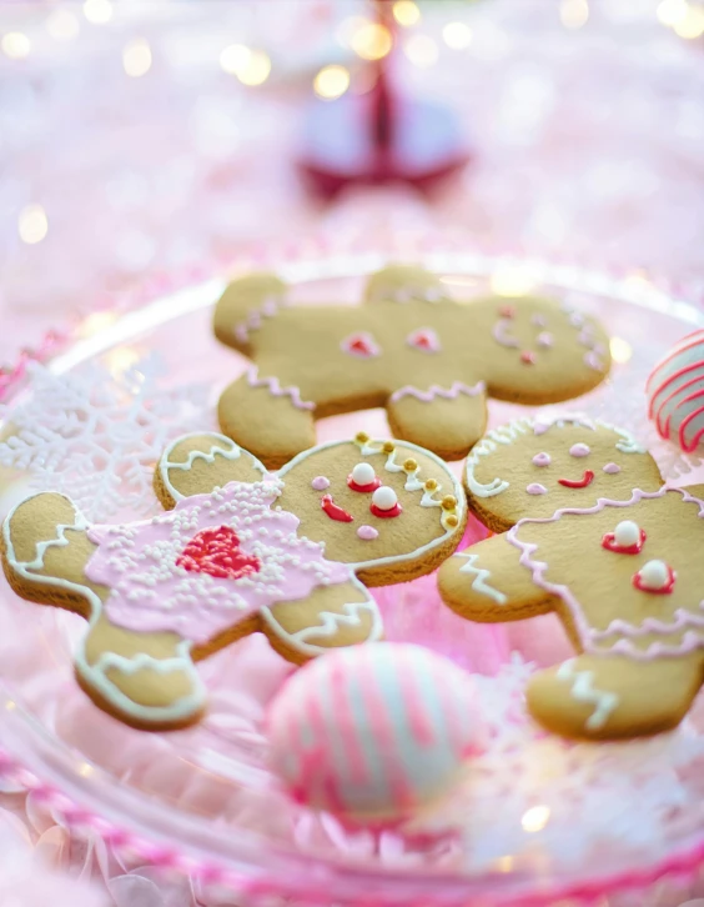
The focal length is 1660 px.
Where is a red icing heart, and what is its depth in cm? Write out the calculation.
Location: (217, 555)
Opposite edges: (184, 549), (260, 564)
Apparent span = sqrt((260 - 184)^2 + (564 - 549)^2) = 77 px
True span ≈ 1.6 cm
Distance from the camera = focal length * true span / apparent span = 1660 * 1.6 / 77 = 34.5 cm
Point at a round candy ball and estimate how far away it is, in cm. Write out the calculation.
Location: (372, 730)
Opposite edges: (272, 755), (469, 707)
Apparent span = sqrt((469 - 272)^2 + (755 - 707)^2) = 203 px
True span ≈ 3.7 cm
Distance from the camera = focal length * true span / apparent span = 1660 * 3.7 / 203 = 30.3 cm
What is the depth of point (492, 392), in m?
0.396
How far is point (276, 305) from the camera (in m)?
0.416
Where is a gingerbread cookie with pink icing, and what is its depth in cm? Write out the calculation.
Location: (395, 360)
Opposite edges: (222, 394), (608, 352)
Apparent span = sqrt((608 - 222)^2 + (394 - 352)^2) = 388 px
True span ≈ 9.4 cm
Distance from the camera = focal length * true span / apparent span = 1660 * 9.4 / 388 = 40.2 cm
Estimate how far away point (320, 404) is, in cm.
39.1
